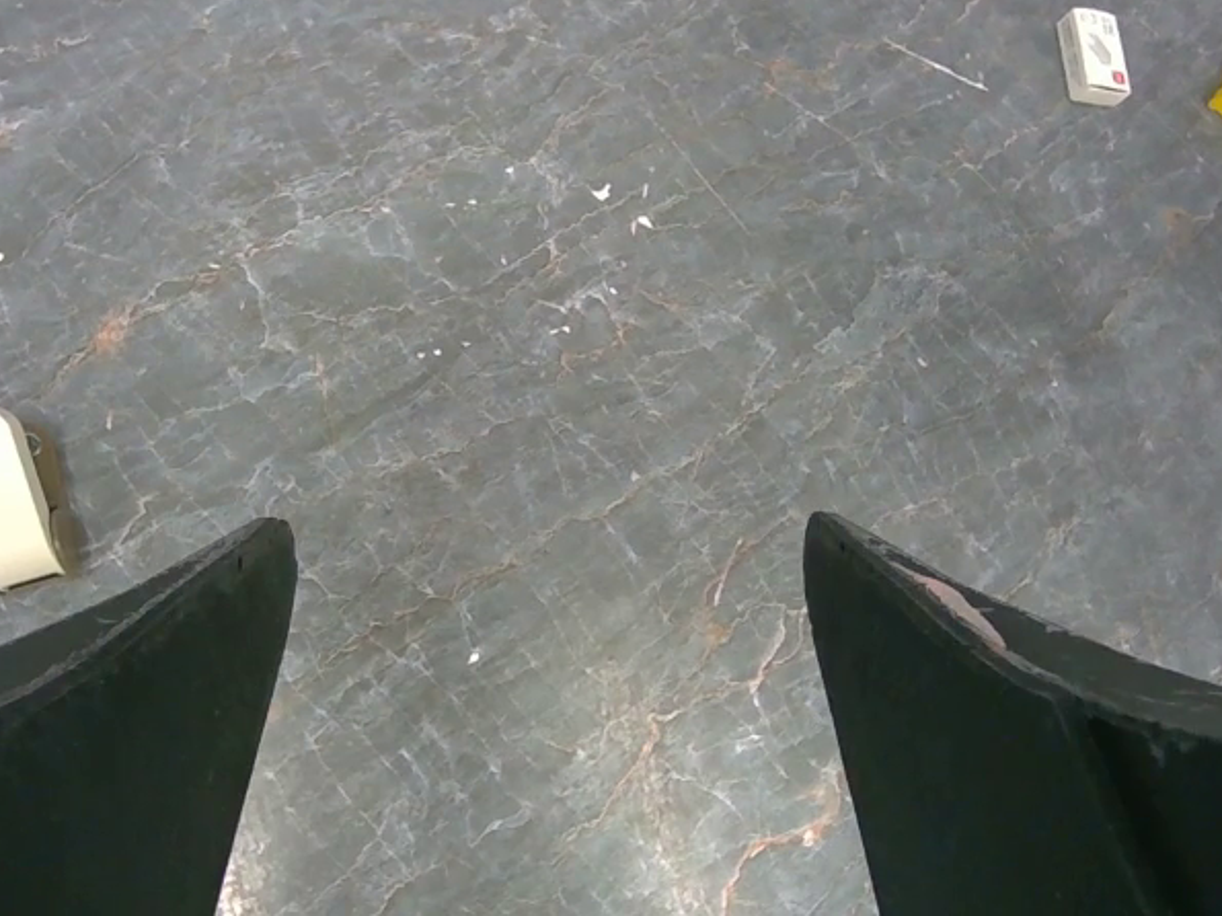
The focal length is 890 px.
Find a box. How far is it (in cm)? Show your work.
Position in the image: (1095, 68)
Edge pixels: (1084, 9), (1102, 106)
Size in pixels = √((1102 − 1084)² + (106 − 9)²) = 99 px
Physical size ≈ 6.0 cm
Distance = focal length × physical size / size in pixels = 890 × 6.0 / 99 = 53.9 cm
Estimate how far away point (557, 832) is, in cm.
35.1
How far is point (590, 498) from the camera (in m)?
0.39
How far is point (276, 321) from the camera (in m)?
0.38
